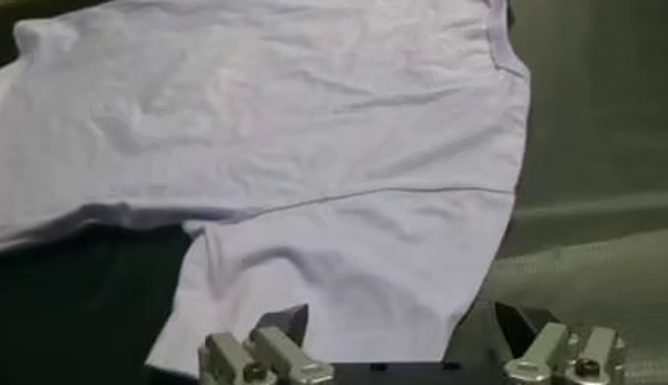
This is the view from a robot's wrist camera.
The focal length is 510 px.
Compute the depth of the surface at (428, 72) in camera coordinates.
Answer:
39.3 cm
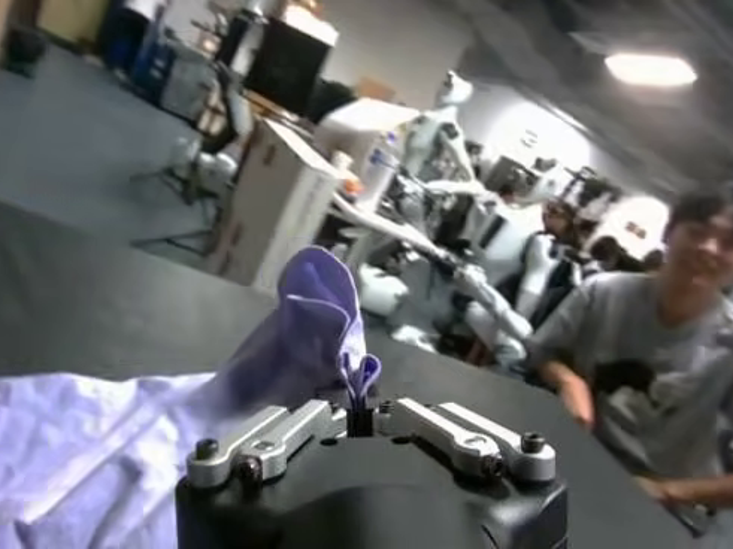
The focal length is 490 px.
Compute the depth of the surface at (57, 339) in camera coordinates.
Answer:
37.6 cm
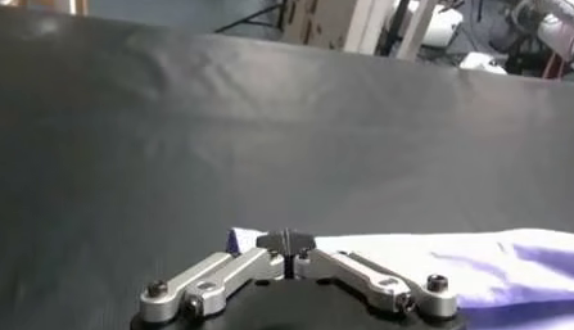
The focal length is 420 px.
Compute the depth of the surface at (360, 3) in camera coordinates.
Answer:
126.1 cm
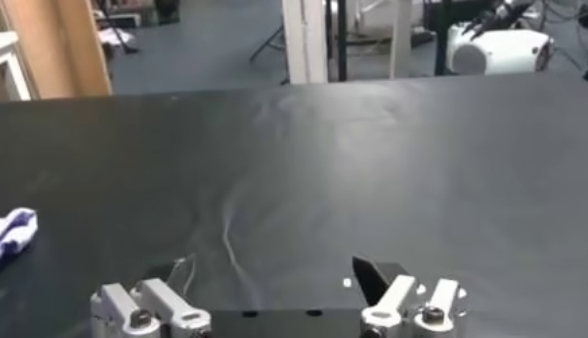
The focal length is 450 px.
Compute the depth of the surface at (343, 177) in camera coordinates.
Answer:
41.2 cm
